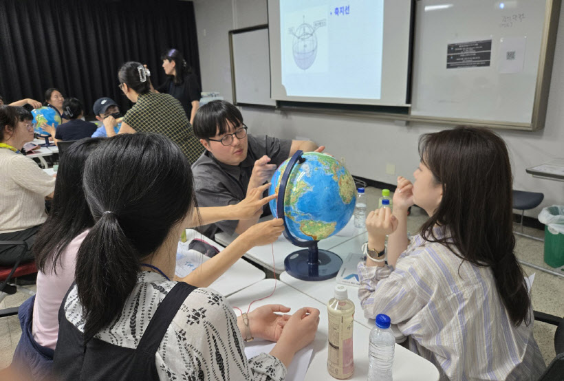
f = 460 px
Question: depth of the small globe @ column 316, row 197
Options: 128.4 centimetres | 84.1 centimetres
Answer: 128.4 centimetres

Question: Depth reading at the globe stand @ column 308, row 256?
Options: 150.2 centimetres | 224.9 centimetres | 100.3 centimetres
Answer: 150.2 centimetres

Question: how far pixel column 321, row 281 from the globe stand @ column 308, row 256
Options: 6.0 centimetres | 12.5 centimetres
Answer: 12.5 centimetres

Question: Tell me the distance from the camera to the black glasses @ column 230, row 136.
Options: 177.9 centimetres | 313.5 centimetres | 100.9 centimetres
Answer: 177.9 centimetres

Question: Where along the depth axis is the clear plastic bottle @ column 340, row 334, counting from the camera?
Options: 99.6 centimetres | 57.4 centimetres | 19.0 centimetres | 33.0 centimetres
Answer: 99.6 centimetres

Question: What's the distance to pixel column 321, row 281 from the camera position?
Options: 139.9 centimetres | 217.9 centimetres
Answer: 139.9 centimetres

